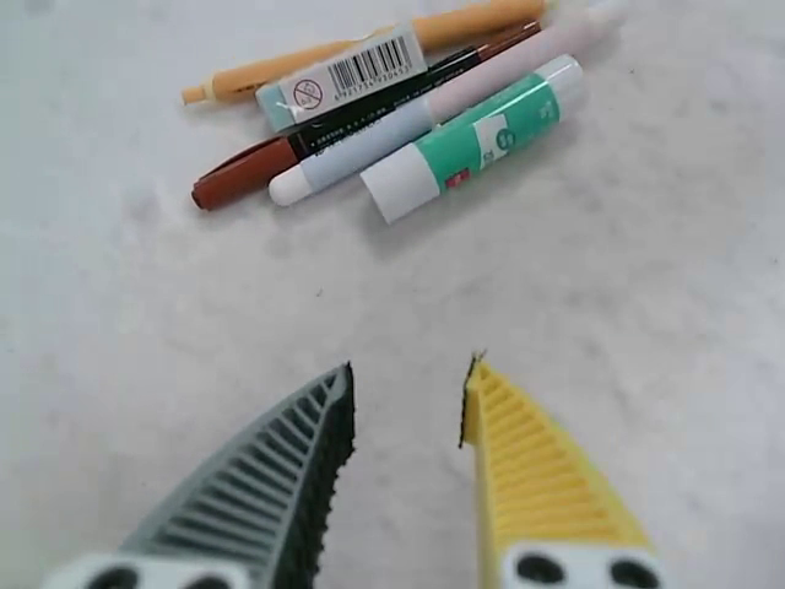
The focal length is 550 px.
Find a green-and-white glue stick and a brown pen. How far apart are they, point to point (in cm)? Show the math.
Green-and-white glue stick: at (478, 136), depth ≈ 19.1 cm
Brown pen: at (247, 176), depth ≈ 20.9 cm
Difference across the image ≈ 8.5 cm
Depth difference = 20.9 - 19.1 = 1.8 cm
Straight-line distance = √(difference across the image² + depth difference²) = √(8.5² + 1.8²) = 8.7 cm
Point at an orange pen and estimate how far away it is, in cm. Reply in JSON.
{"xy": [460, 25], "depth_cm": 21.4}
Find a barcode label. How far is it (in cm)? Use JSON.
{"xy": [350, 73], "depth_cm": 20.7}
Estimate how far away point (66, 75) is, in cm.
24.3
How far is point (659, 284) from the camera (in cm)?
18.6
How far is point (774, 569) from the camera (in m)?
0.162
